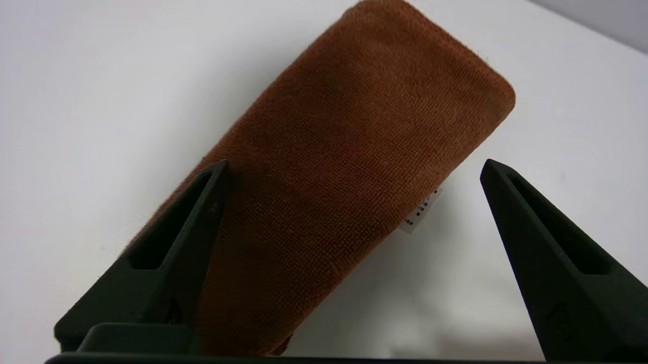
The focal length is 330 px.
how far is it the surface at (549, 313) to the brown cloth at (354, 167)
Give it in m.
0.08 m
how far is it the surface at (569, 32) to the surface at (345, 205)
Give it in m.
0.23 m
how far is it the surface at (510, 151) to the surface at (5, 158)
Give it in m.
0.29 m
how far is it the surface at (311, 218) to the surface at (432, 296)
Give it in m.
0.08 m
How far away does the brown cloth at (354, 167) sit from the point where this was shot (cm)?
14 cm
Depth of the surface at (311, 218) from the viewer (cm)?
13 cm
